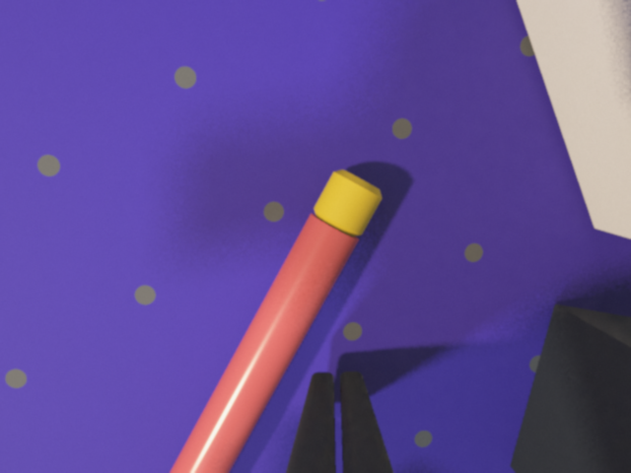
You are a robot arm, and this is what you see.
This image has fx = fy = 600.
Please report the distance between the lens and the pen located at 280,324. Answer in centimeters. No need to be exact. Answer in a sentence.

The estimated depth of the pen located at 280,324 from the camera is 9 cm.

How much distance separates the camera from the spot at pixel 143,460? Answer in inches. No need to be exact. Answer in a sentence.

The spot at pixel 143,460 is at a depth of 4 in.

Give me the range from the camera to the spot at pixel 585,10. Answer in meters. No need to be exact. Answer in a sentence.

Seen from the camera, the spot at pixel 585,10 lies at a depth of 0.08 m.

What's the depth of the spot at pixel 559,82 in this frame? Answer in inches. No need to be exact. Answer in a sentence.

Seen from the camera, the spot at pixel 559,82 lies at a depth of 4 in.

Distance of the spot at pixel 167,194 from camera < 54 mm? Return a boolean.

false

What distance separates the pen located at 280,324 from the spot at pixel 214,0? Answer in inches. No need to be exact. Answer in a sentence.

The spot at pixel 214,0 lies at a distance from the pen located at 280,324 of about 2 in.

